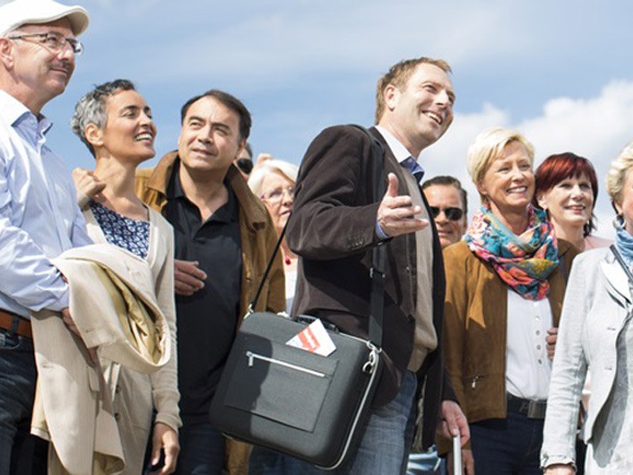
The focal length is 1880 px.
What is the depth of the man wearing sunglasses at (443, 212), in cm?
841.4
